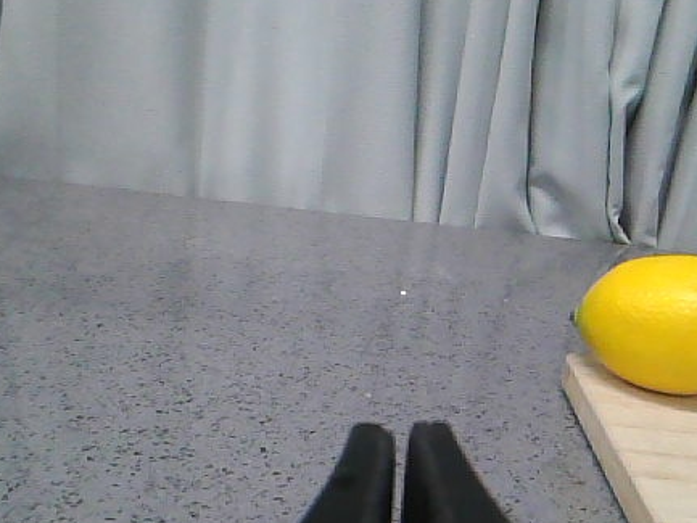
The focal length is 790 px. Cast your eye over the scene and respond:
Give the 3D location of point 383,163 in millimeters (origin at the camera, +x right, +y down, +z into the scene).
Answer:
(32, -89, 716)

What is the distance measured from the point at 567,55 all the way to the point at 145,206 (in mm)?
382

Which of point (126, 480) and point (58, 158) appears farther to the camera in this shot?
point (58, 158)

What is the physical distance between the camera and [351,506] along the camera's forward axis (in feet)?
0.289

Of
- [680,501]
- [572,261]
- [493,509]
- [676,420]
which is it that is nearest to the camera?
[493,509]

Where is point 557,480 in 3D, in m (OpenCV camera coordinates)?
(0.088, 0.092, 0.331)

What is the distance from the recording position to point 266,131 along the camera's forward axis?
722 millimetres

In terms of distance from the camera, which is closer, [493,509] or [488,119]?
[493,509]

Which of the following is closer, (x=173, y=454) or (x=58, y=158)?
(x=173, y=454)

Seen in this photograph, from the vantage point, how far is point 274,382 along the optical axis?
393 mm

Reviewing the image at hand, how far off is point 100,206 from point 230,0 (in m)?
0.213

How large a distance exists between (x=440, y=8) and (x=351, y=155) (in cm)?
15.0

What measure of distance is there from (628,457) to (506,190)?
42.8 centimetres

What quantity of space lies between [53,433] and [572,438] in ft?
0.741

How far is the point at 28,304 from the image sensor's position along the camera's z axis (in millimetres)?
455

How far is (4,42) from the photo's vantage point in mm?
681

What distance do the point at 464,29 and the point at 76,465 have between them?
1.651ft

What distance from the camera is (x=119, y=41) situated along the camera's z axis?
68.1 centimetres

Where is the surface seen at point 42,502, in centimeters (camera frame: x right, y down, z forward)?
(-10.6, 8.4, 28.8)

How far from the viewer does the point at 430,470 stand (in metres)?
0.096

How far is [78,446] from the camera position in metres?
0.325

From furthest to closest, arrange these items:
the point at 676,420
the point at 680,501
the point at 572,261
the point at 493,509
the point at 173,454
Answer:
the point at 572,261 → the point at 676,420 → the point at 173,454 → the point at 680,501 → the point at 493,509

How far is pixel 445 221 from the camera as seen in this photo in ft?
2.408
